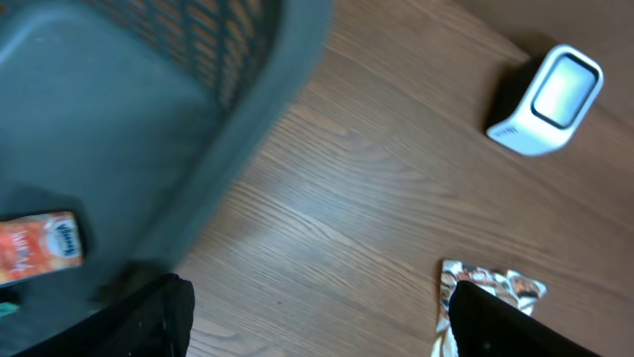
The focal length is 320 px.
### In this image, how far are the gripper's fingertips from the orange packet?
Measured at the fingertips, my distance to the orange packet is 30.7 cm.

